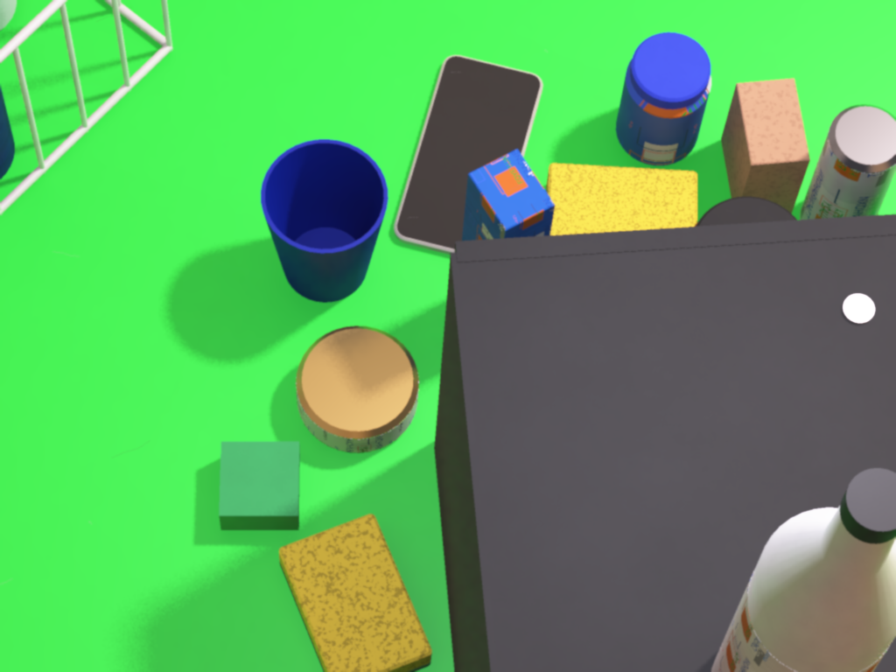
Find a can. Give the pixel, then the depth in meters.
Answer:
(357, 388), 1.815 meters

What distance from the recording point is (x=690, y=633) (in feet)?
4.786

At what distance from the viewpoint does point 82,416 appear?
183.7 centimetres

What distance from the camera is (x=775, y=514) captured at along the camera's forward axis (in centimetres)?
148.9

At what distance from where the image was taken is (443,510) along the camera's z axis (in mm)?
1779

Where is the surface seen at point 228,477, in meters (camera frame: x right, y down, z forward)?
(-0.149, 0.096, 1.791)

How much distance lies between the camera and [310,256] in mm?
1784

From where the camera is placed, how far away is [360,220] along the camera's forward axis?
6.134ft

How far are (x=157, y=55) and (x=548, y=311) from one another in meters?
0.530

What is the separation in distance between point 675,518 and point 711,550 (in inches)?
1.09

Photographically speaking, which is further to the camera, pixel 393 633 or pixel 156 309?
pixel 156 309

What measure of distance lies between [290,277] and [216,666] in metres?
0.281

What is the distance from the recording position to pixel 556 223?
1873mm

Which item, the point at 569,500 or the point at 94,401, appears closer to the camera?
the point at 569,500

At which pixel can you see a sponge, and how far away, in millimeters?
(354, 600), 1760 millimeters

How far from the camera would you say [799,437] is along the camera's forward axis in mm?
1508

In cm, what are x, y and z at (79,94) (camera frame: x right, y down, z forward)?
(-26.3, -17.2, 187.5)

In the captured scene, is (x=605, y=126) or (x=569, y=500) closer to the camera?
(x=569, y=500)

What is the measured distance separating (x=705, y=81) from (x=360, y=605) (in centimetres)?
44.0
